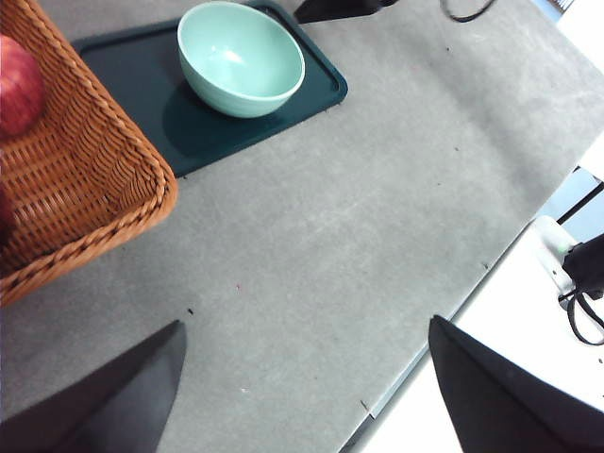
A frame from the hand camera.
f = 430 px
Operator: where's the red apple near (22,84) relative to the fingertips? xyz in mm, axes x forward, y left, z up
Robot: 166, 194, 126
